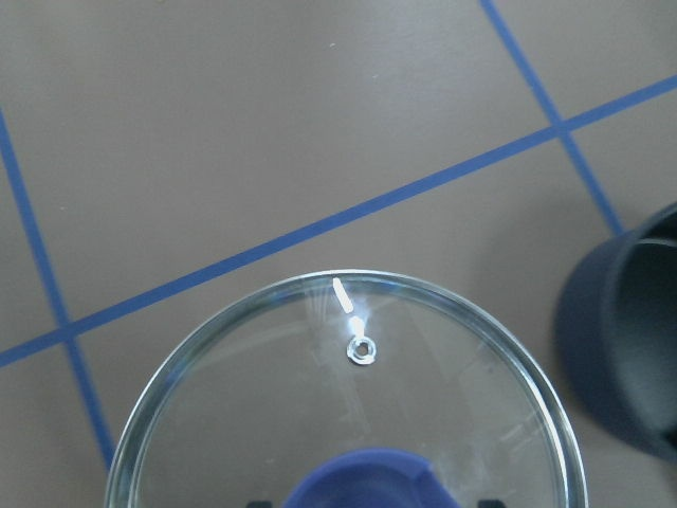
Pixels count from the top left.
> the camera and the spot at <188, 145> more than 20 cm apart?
Yep.
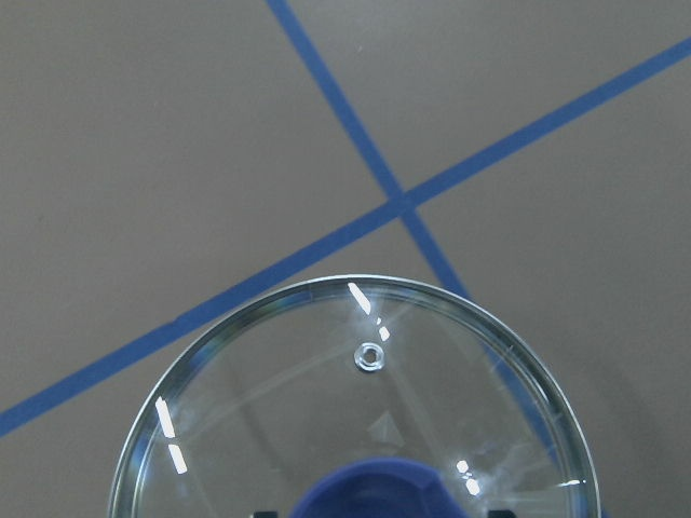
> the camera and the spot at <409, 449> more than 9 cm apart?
Yep.
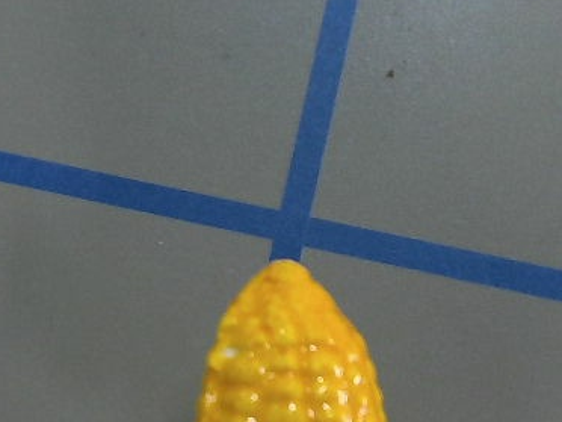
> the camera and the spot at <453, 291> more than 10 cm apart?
Yep.
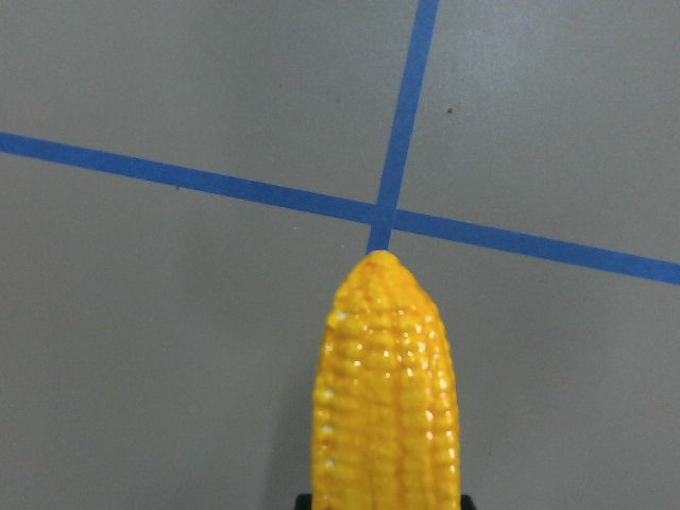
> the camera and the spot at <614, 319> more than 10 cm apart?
Yep.
